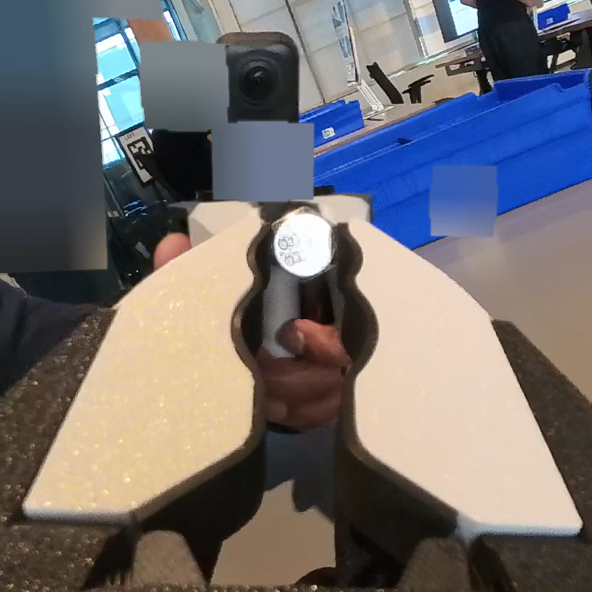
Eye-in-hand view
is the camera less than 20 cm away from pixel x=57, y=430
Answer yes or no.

Yes

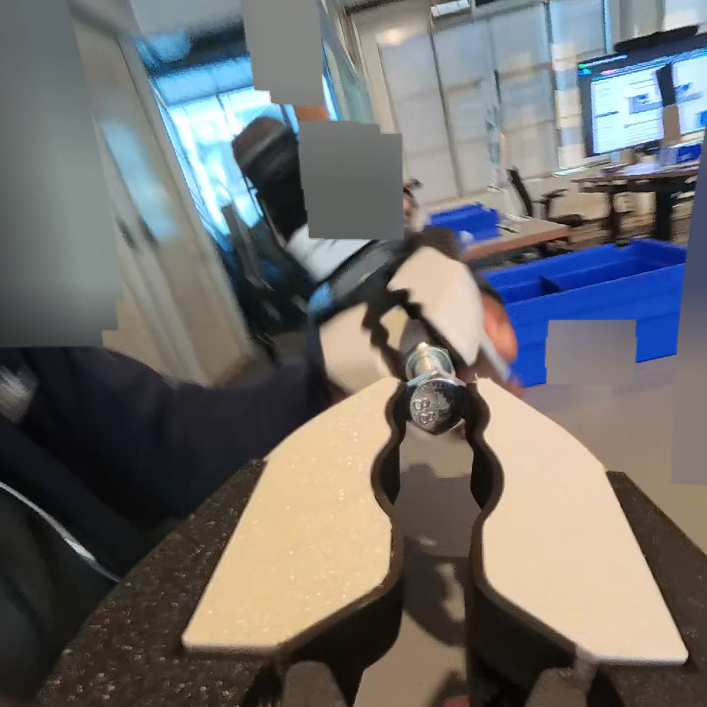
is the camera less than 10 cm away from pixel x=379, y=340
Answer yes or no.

No

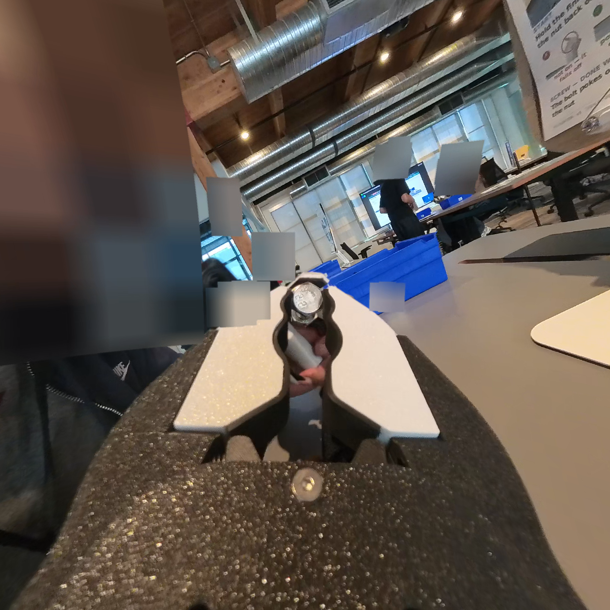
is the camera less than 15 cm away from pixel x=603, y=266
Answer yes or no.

No

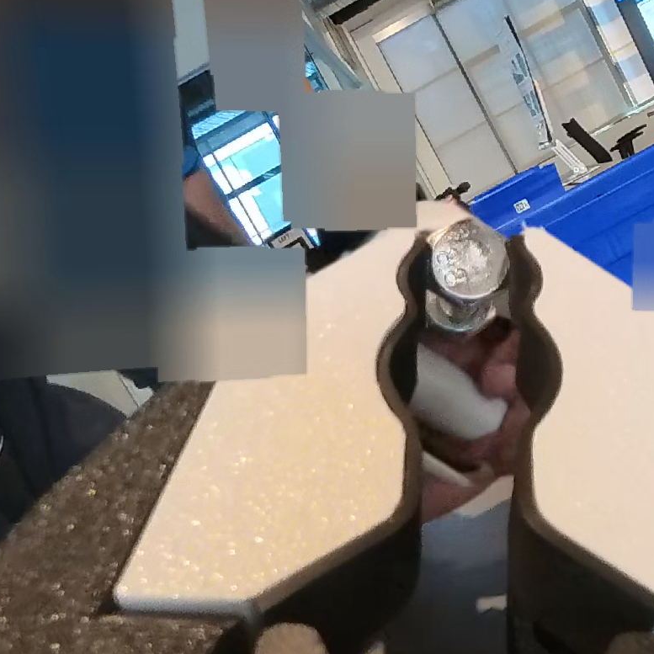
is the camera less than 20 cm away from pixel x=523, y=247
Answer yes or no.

Yes

